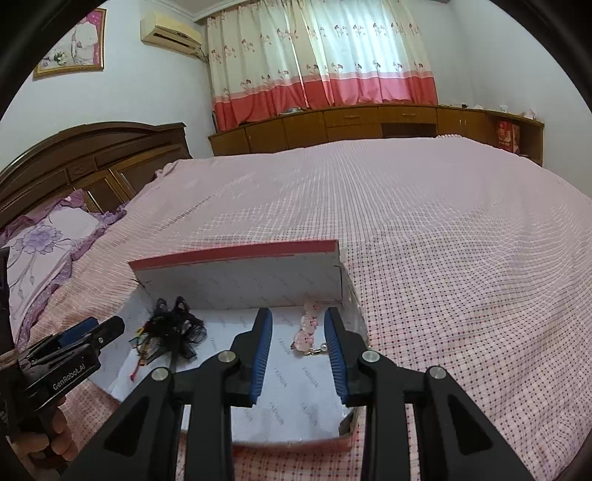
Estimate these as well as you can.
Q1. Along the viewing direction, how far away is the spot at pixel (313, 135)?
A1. Somewhere near 72.7 inches.

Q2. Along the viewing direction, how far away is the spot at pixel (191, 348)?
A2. Somewhere near 8.3 inches.

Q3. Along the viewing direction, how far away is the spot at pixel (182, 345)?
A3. Somewhere near 8.1 inches.

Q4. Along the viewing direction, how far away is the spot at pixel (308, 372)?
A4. Somewhere near 7.1 inches.

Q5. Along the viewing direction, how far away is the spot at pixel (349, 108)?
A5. Somewhere near 66.6 inches.

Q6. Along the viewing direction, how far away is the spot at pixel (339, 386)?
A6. Somewhere near 2.9 inches.

